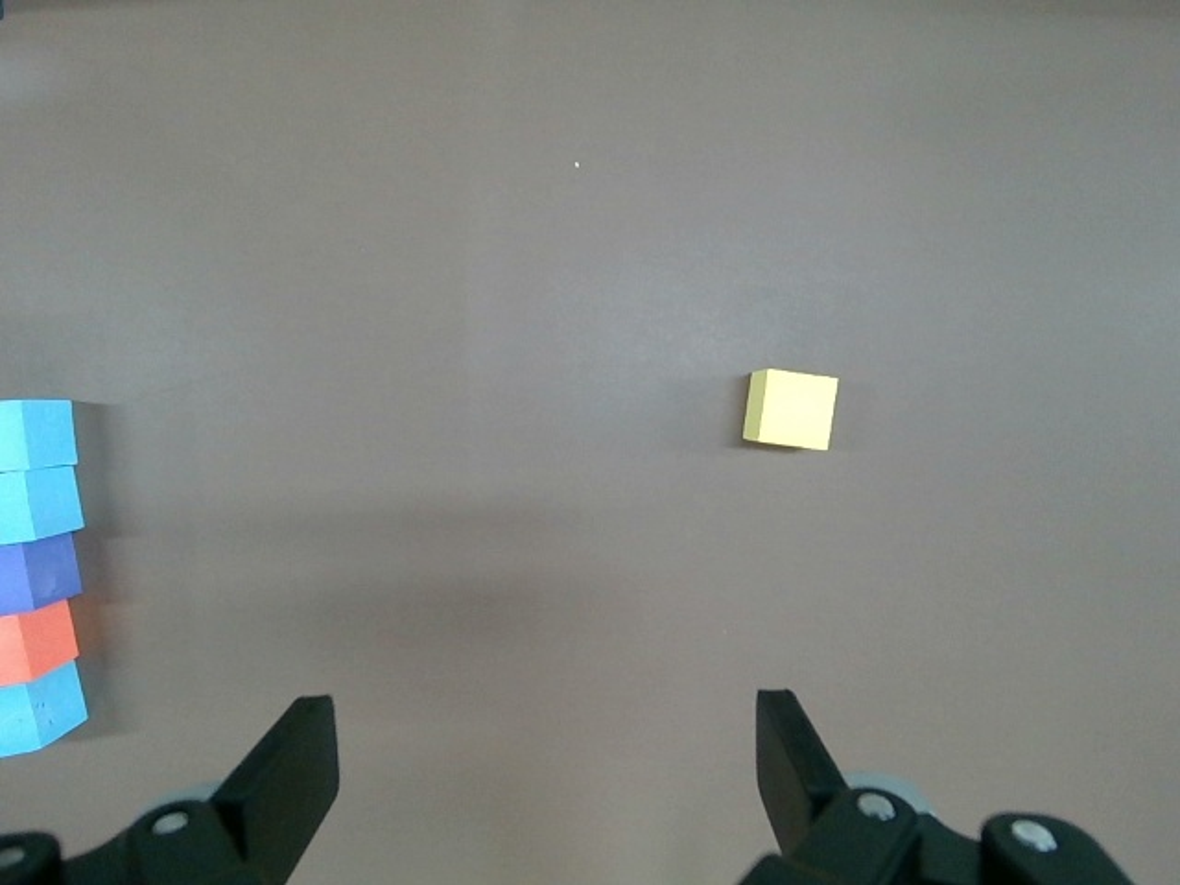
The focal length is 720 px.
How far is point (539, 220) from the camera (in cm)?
64.0
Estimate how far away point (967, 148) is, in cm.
64.1
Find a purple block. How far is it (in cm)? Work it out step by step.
Position in the image: (39, 570)
Endpoints: (30, 542), (42, 606)
Size in the image = sqrt((42 - 30)^2 + (606 - 542)^2) = 65 px
Physical size: about 5.7 cm
Depth = focal length * physical size / size in the image = 720 * 5.7 / 65 = 63.1 cm
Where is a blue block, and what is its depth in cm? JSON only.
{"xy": [43, 708], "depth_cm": 61.0}
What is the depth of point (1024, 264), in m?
0.649
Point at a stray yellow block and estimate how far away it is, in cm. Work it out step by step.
Position in the image: (793, 404)
Endpoints: (785, 444), (795, 373)
Size in the image = sqrt((795 - 785)^2 + (444 - 373)^2) = 72 px
Physical size: about 6.0 cm
Depth = focal length * physical size / size in the image = 720 * 6.0 / 72 = 60.0 cm
